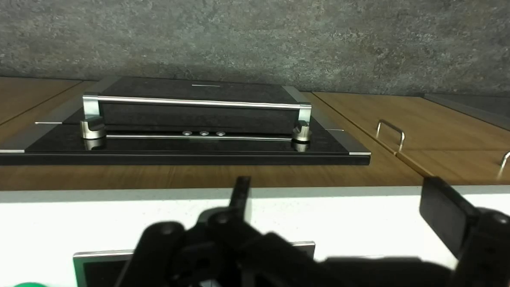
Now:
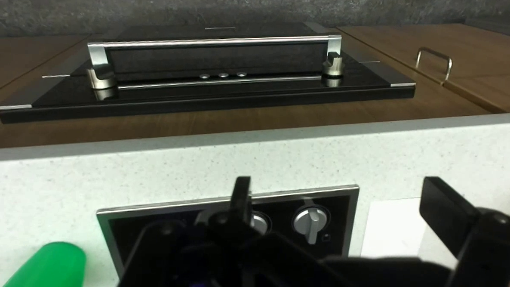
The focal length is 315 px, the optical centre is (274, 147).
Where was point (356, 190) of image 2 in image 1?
[312, 247]
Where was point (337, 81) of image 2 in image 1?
[304, 146]
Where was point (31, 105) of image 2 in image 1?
[24, 150]
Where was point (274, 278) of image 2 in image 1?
on the gripper
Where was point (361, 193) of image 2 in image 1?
[318, 249]
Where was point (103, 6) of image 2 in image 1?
[98, 55]
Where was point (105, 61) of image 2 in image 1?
[96, 113]
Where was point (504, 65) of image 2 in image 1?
[450, 140]
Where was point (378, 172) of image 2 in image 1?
[333, 231]
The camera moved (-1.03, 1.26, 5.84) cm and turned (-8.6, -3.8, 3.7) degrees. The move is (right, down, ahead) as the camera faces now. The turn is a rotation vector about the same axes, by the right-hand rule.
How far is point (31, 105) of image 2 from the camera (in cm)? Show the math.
Match in image 1: (24, 150)
Lens distortion: small
With the camera's turn undone = (24, 150) rotated by (8.6, 3.8, -3.7) degrees = (54, 118)
Shift in x = 54 - 31 = 23 px
Pixels from centre = 54 - 274 = -220 px
Depth = (focal length * move right - pixels from centre * move ahead) / shift = (315 * (-1.03) - (-220) * 5.84) / 23 = (-324.45 - (-1284.8)) / 23 = 960.35 / 23 = 41.8 cm
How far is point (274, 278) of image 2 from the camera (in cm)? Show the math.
Match in image 1: it moves with the camera, so can't triangulate
Depth ~ 8.2 cm
